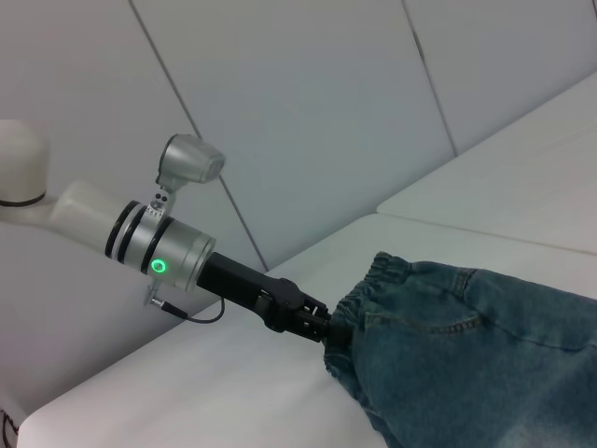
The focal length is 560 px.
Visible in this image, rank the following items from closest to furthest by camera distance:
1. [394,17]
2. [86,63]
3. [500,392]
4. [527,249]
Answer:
1. [500,392]
2. [527,249]
3. [86,63]
4. [394,17]

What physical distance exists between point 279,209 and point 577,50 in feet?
2.058

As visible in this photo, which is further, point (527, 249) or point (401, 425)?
point (527, 249)

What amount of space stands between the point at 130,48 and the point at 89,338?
1.315 ft

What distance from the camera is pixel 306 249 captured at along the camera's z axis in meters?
0.899

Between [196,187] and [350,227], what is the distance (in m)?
0.254

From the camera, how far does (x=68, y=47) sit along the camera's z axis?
0.723 meters

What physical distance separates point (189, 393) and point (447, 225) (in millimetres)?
385

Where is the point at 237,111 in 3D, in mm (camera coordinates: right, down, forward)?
(-96, -167, 820)

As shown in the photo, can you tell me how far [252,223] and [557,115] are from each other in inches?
21.34

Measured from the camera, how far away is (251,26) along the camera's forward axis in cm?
80.6

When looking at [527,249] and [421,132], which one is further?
[421,132]

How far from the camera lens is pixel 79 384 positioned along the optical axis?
80.3cm

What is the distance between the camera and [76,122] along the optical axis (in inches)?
29.24

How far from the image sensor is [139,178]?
2.566ft

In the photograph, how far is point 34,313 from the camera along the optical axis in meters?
0.758

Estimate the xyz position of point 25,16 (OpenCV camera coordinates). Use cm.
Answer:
(-34.1, -25.8, 70.0)

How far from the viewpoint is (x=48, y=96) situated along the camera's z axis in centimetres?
72.5

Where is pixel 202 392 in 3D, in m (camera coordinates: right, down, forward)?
(-0.111, 0.182, 0.624)

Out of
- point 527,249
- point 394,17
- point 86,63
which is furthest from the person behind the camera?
point 394,17

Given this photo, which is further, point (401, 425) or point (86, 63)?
point (86, 63)

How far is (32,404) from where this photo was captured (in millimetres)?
784

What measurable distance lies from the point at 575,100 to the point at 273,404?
771mm
